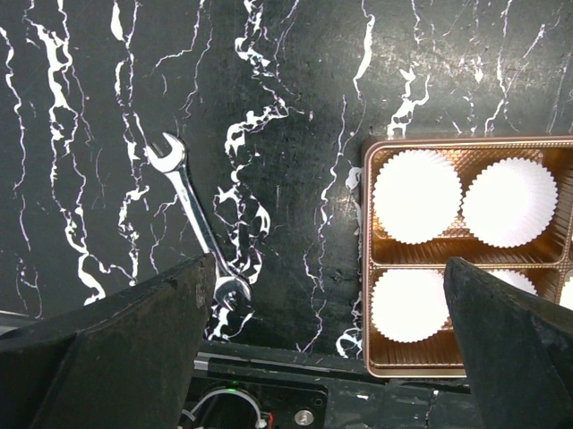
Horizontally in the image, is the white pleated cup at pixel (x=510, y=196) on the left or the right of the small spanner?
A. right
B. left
A. right
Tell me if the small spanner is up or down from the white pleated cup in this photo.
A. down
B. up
A. down
